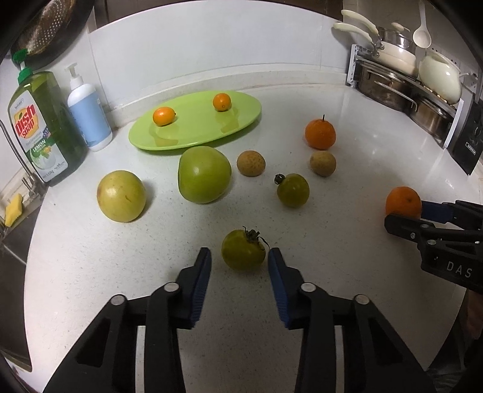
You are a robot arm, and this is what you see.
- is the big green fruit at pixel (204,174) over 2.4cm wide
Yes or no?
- yes
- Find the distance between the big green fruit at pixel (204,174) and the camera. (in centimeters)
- roughly 14.1cm
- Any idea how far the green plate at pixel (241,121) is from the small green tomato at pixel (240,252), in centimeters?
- roughly 19.5cm
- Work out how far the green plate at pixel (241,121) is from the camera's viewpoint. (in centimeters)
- roughly 24.1cm
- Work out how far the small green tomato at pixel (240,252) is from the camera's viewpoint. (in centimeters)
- roughly 11.4cm
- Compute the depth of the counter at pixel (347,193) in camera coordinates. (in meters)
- roughly 0.169m
